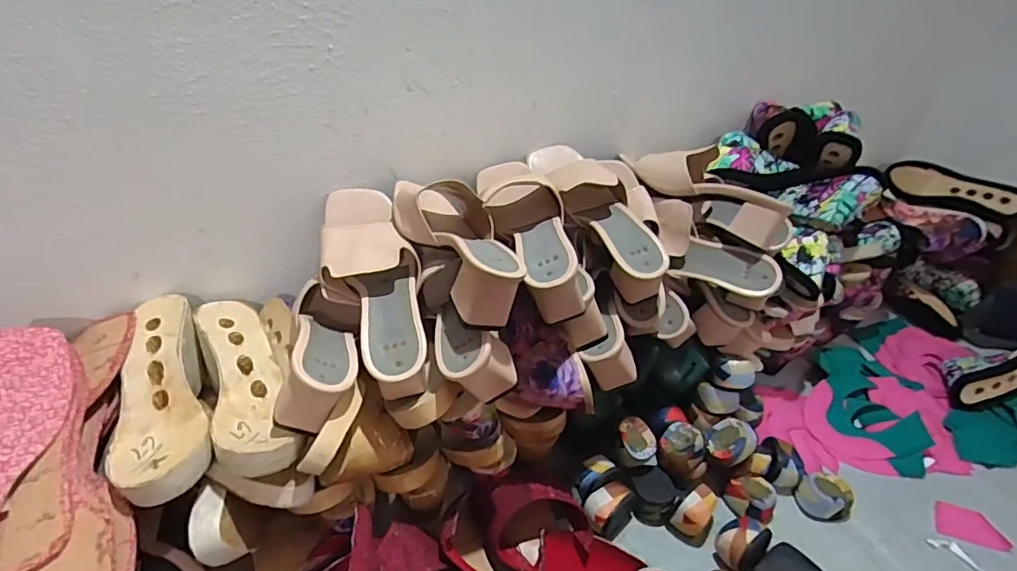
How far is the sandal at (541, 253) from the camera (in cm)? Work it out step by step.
Edge pixels: (504, 163), (571, 318)
True span ≈ 18.7 cm
Span in the image = √((571 − 504)² + (318 − 163)²) = 169 px
Focal length ≈ 550 px
Distance = focal length × true span / span in the image = 550 × 18.7 / 169 = 60.9 cm
